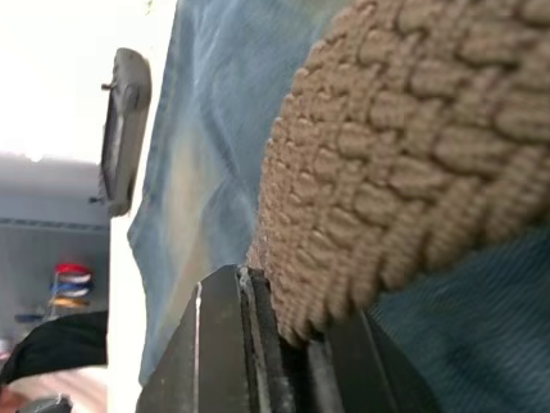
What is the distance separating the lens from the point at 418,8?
0.064 m

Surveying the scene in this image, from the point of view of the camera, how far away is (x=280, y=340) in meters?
0.067

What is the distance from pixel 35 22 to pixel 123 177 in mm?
324

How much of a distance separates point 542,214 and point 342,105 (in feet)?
0.090

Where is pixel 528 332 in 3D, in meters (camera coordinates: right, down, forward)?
(0.047, 0.023, 0.094)

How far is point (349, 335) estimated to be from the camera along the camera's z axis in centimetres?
6.5

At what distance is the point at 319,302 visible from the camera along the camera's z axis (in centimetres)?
6.4

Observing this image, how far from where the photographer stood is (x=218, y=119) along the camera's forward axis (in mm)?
261

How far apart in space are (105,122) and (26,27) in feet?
0.723

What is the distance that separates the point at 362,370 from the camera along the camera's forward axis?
0.062 meters

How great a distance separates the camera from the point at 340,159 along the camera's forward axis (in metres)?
0.065

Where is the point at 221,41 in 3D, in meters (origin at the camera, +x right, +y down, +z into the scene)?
(-0.028, -0.086, 0.265)

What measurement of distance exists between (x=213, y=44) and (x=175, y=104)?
5.54 inches

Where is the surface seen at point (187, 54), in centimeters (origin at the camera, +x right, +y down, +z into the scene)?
(-6.7, -11.5, 38.4)

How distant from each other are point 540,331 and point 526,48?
0.190ft

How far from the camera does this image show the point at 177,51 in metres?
0.416

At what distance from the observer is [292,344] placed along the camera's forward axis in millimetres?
68
